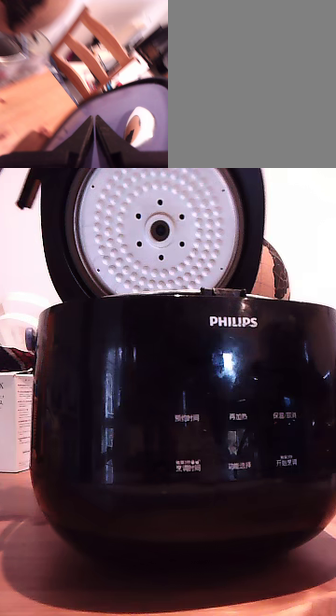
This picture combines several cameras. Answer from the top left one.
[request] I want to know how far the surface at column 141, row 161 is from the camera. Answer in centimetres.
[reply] 5.2cm
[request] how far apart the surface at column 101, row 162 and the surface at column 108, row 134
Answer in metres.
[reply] 0.019m
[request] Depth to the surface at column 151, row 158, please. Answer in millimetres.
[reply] 53mm
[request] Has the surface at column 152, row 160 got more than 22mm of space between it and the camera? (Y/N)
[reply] Y
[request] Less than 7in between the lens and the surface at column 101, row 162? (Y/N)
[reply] Y
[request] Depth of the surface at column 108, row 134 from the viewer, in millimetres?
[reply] 96mm
